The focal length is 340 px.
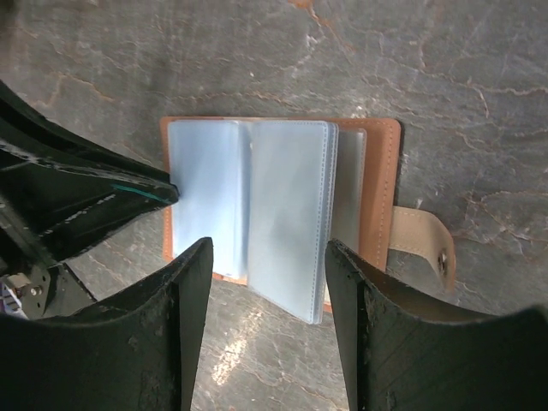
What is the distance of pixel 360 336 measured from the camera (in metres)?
0.094

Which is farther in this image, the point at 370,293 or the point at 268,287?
the point at 268,287

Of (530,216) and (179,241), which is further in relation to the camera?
(179,241)

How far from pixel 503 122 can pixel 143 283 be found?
0.149 metres

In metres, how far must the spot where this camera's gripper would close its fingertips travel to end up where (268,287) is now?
0.044

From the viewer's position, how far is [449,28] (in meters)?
0.141

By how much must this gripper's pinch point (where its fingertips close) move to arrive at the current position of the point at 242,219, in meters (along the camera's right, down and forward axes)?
(-0.016, -0.010, 0.051)

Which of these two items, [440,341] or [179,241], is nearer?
[440,341]

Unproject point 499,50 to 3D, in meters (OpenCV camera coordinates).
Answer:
(0.091, -0.062, 0.133)

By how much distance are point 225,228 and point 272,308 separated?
0.059 meters

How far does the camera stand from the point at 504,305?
0.479 ft

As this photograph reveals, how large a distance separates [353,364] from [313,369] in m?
0.113

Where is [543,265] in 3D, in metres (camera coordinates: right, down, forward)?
(0.111, 0.024, 0.137)

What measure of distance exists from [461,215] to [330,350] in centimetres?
10.5

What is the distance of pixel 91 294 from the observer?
1.066 ft

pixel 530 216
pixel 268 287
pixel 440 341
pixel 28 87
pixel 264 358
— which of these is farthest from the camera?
pixel 28 87

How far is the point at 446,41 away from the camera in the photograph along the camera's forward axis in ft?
0.465

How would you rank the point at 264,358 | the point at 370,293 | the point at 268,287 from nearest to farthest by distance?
the point at 370,293 < the point at 268,287 < the point at 264,358

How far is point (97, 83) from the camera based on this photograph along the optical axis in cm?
26.9

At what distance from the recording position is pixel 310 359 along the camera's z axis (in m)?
0.203

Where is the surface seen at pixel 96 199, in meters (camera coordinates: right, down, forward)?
(-0.102, -0.004, 0.193)

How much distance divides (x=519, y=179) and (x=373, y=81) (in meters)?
0.076

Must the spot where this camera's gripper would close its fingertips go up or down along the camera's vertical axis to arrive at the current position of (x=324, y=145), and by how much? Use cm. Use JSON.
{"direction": "up", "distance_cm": 4.5}

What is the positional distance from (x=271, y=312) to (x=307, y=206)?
88 mm

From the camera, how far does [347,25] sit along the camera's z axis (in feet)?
0.532

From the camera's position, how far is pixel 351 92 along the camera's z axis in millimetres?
166

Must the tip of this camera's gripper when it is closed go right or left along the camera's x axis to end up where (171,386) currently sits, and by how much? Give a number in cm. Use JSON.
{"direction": "left", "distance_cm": 2.5}
